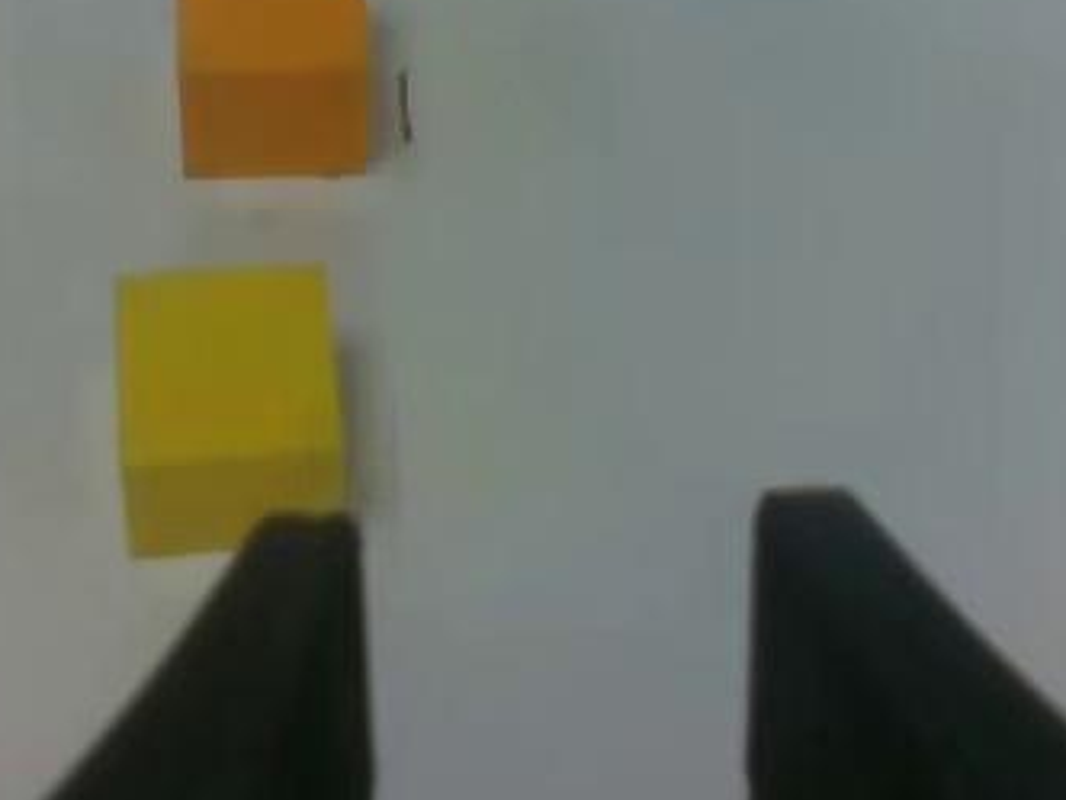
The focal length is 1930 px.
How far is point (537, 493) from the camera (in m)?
0.38
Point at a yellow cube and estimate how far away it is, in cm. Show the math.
Position in the image: (229, 387)
Edges: (217, 272), (239, 541)
Size in pixels = √((239 - 217)² + (541 - 272)²) = 270 px
Actual size ≈ 5.0 cm
Depth = focal length × actual size / size in pixels = 1930 × 5.0 / 270 = 35.7 cm
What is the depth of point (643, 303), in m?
0.41
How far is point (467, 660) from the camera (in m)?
0.36
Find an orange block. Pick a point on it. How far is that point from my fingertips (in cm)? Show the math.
Where the fingertips would meet: at (536, 615), depth ≈ 12.0 cm
Orange block: at (271, 8), depth ≈ 40.0 cm
Ahead = object depth - fingertip depth = 40.0 - 12.0 = 28.0 cm
Right of the fingertips ≈ -4.4 cm
Down from the fingertips ≈ -5.4 cm
Distance = √(ahead² + right² + down²) = √(28.0² + (-4.4)² + (-5.4)²) = 28.9 cm
